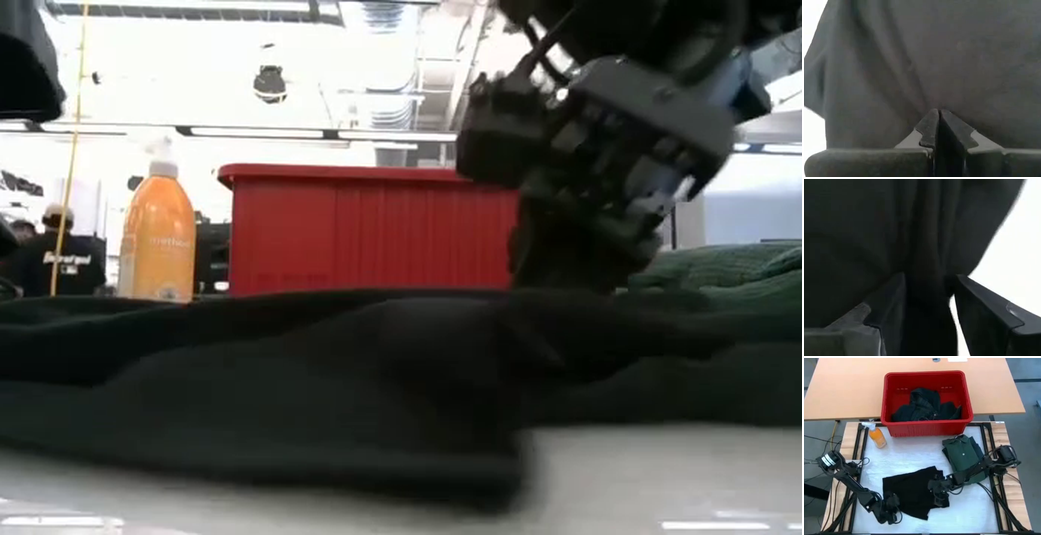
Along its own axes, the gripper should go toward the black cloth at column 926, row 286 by 1 millimeter to the left and 3 millimeters down.
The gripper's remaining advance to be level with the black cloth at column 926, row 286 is 5 millimeters.
